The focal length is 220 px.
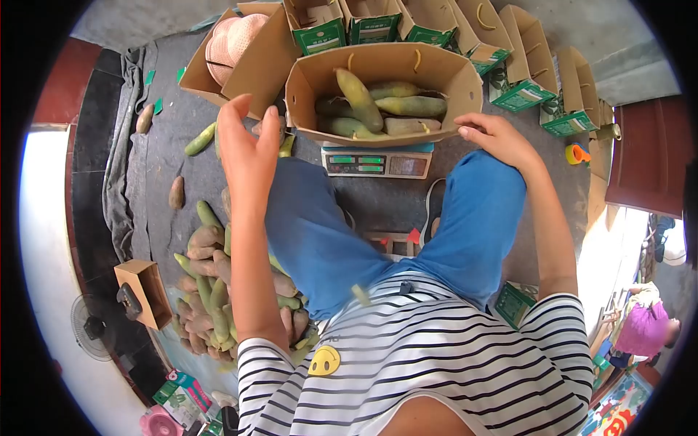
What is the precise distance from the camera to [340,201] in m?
0.736

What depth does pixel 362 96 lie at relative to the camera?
0.432 metres

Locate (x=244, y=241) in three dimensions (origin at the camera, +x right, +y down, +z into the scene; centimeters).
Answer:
(-13.1, 3.1, 22.4)

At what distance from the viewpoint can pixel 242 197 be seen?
0.688 ft

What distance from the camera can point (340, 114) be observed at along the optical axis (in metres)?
0.570

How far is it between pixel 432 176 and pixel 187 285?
3.623 feet

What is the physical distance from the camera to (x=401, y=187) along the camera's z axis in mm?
726

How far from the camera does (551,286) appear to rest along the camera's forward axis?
0.234 metres

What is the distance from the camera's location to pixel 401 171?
685 millimetres

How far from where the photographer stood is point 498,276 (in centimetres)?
35.8

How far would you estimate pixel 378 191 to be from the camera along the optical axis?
72.8 centimetres

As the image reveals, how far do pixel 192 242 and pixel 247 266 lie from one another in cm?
74.4

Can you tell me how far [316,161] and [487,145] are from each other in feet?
1.840

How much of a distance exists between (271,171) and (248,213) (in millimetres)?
51

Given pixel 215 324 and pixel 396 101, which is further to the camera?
pixel 215 324

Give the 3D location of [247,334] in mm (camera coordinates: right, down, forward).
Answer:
(-163, 173, 253)

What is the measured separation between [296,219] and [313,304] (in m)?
0.178

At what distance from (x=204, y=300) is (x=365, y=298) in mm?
771

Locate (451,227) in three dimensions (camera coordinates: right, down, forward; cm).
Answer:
(16.3, 2.6, 38.2)
